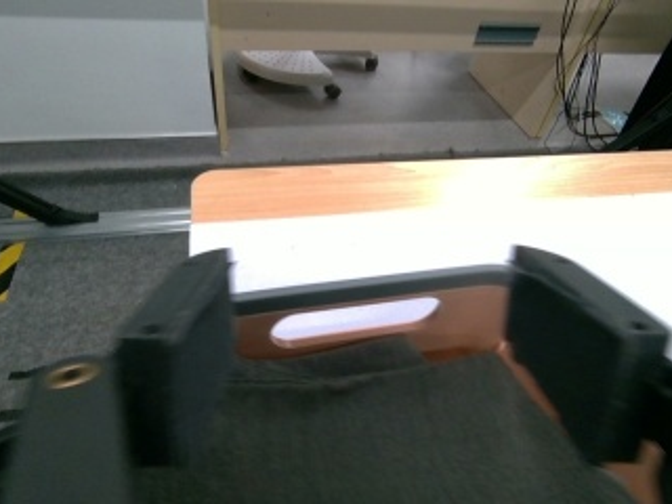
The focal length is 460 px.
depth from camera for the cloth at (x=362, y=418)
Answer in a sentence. Judging by eye, the cloth at (x=362, y=418) is 17.5 cm from the camera.
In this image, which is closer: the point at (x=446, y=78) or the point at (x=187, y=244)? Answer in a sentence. Between the point at (x=446, y=78) and the point at (x=187, y=244), the one closer to the camera is the point at (x=187, y=244).
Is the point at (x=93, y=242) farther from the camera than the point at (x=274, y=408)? yes
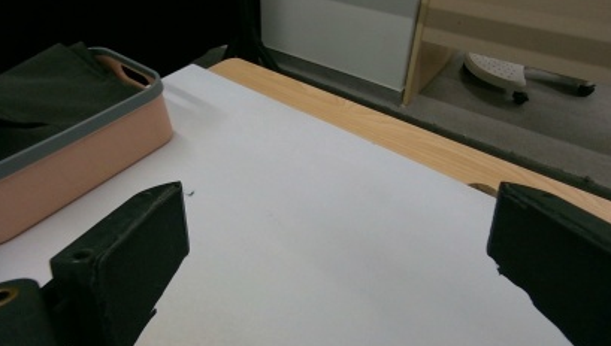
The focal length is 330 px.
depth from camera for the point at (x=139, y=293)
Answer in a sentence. Judging by eye, the point at (x=139, y=293) is 7.0 cm from the camera.
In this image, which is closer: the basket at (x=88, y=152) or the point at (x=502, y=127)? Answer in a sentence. Between the basket at (x=88, y=152) and the point at (x=502, y=127), the one closer to the camera is the basket at (x=88, y=152).
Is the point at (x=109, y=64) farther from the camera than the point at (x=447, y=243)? yes
